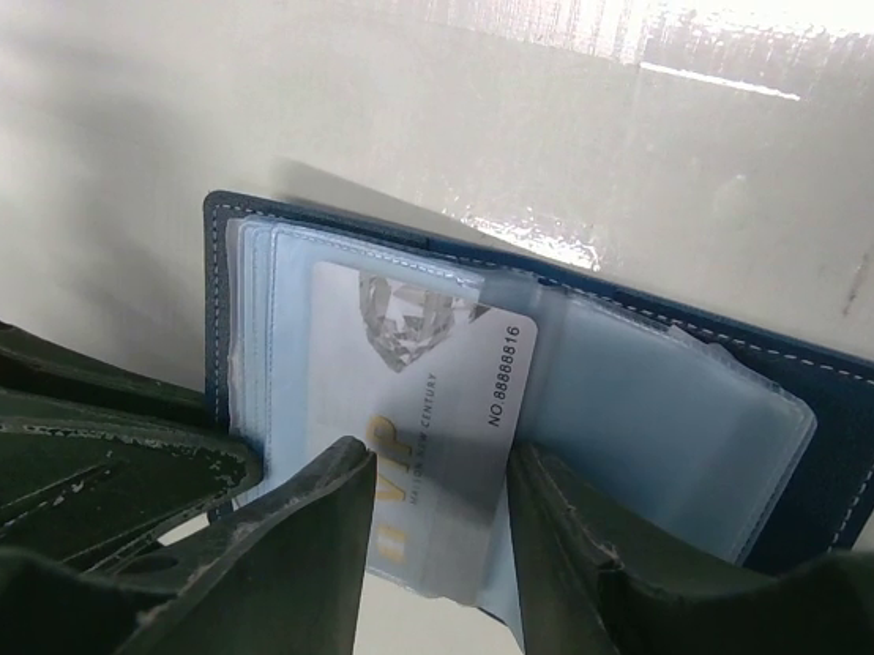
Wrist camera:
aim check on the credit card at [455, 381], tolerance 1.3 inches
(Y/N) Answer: Y.
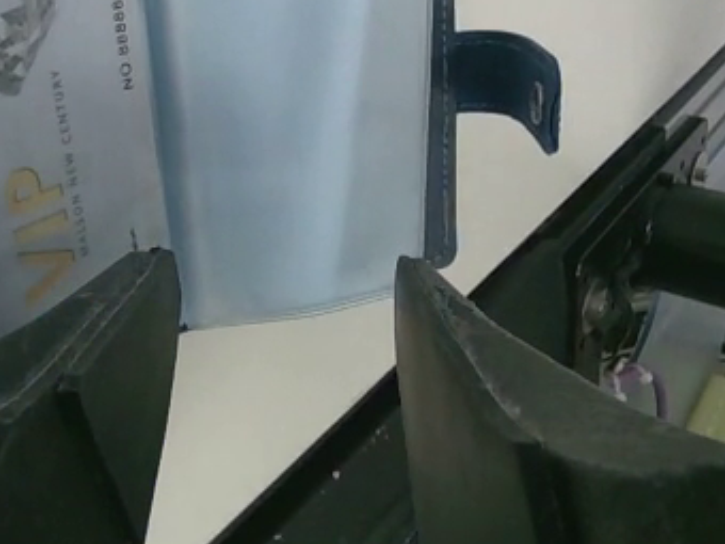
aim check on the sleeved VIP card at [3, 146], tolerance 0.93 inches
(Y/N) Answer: N.
